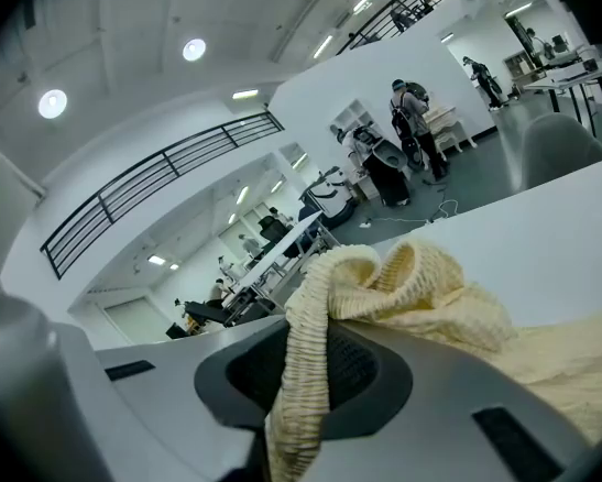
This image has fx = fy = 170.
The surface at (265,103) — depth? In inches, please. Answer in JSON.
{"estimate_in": 161.8}

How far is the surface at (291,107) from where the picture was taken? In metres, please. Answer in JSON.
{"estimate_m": 3.571}

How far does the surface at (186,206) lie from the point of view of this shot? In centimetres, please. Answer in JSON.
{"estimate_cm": 297.2}

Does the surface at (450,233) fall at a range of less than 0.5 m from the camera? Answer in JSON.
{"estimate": true}

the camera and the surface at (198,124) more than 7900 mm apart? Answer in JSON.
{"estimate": false}

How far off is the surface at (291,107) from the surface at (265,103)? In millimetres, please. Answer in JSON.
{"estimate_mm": 1203}

